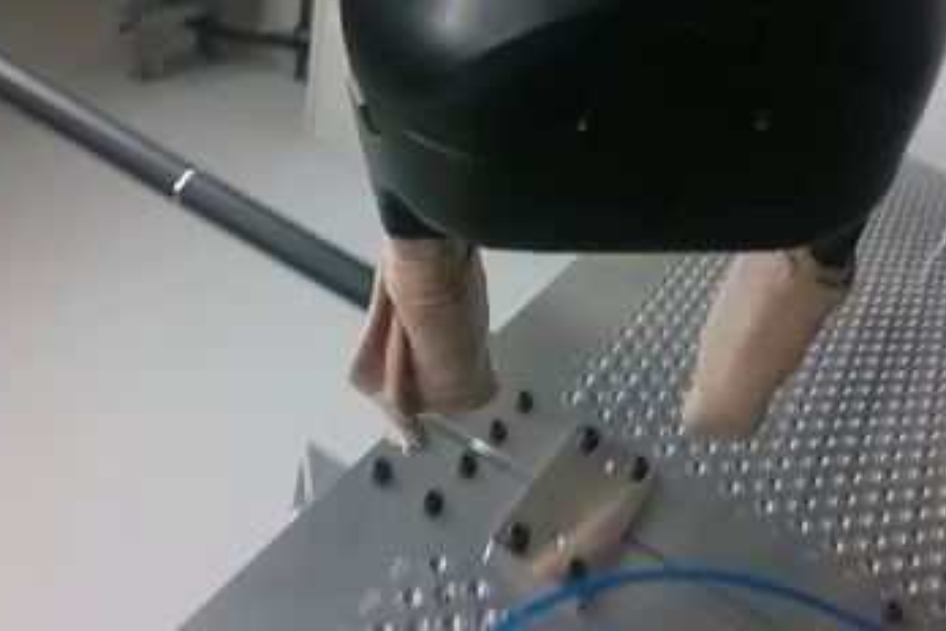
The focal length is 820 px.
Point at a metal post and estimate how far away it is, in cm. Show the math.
Pixel: (126, 148)
Edges: (156, 192), (178, 155)
Size in pixels = √((178 - 156)² + (192 - 155)²) = 43 px
True size ≈ 3.1 cm
Depth = focal length × true size / size in pixels = 820 × 3.1 / 43 = 59.1 cm
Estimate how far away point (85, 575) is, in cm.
106.0
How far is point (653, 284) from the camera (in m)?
0.588
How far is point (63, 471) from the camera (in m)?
1.172
